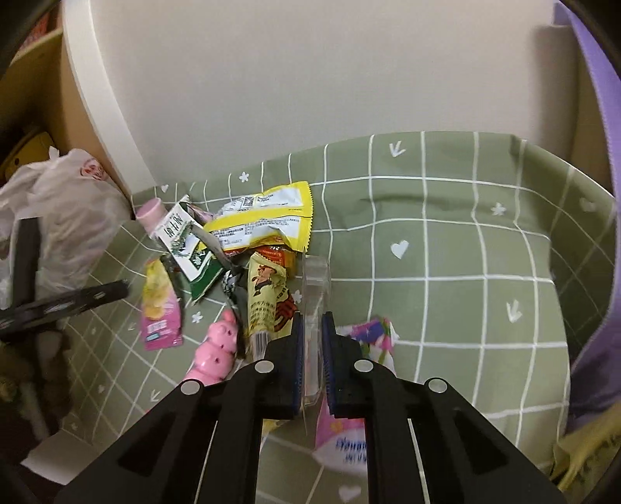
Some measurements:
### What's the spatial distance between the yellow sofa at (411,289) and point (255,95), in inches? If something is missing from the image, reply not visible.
not visible

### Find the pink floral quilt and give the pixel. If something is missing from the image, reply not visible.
not visible

### Could you estimate how far point (235,251) is from the camera, in inches?
8.4

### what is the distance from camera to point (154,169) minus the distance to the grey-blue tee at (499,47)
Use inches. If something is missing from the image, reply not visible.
not visible

### Do you see a big yellow wrapper anywhere? Write 1 for yes and 0 for no.
1

### Can you tell how far the tan snack stick wrapper is from the camera, in inches? If something is missing from the image, reply not visible.
7.2

